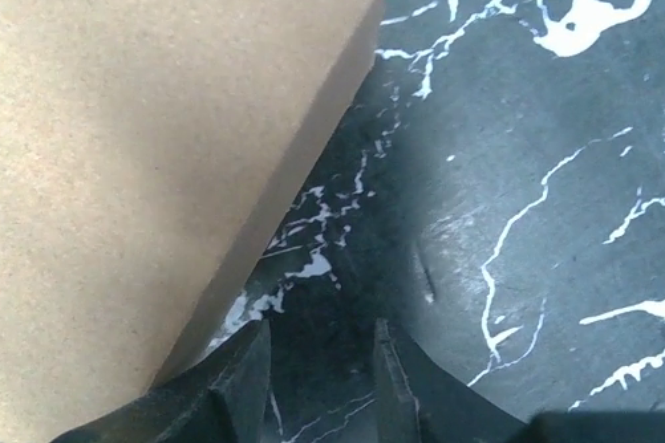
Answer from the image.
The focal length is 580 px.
**Question:** How far must you still advance to be level with the box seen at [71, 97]? Use cm. Leave out the unit.
**Answer:** 1.9

**Question:** For alignment with the box, what lateral step should the arm take? Use cm. Leave out the unit. Use signs: + is right.
**Answer:** -4.8

